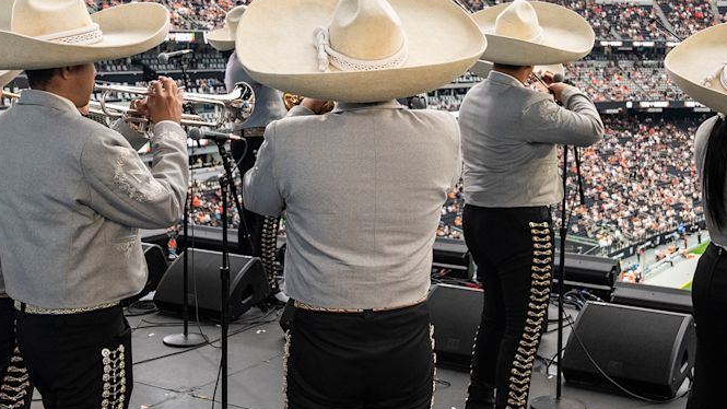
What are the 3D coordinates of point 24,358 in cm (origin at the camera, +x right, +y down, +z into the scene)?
(-91, 41, 247)

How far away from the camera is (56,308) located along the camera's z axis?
7.81 feet

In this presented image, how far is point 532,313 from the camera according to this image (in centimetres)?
391

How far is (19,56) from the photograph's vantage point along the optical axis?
2.32m

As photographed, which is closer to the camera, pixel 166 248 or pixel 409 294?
pixel 409 294

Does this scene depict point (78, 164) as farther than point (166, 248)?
No

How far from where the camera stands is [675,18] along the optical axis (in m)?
38.2

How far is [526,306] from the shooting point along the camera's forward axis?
12.8ft

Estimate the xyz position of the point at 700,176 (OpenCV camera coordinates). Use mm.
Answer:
(1189, -97, 3318)

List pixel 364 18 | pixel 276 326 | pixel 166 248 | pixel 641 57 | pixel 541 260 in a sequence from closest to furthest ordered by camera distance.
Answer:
pixel 364 18, pixel 541 260, pixel 276 326, pixel 166 248, pixel 641 57

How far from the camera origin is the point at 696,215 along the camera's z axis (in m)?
26.0

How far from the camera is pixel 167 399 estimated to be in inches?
187

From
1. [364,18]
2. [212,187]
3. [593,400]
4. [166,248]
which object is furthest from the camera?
[212,187]

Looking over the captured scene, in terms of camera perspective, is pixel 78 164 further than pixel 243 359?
No

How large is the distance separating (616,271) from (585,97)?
276 cm

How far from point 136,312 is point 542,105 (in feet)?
12.5

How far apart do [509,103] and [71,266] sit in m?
2.03

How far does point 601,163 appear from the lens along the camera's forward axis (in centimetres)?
2972

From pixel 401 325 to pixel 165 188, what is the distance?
684mm

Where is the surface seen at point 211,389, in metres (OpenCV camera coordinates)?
(-0.81, 0.98, 4.91)

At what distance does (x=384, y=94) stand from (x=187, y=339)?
3.86m

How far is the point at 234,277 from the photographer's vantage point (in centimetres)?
594

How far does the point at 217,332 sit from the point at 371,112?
398 cm
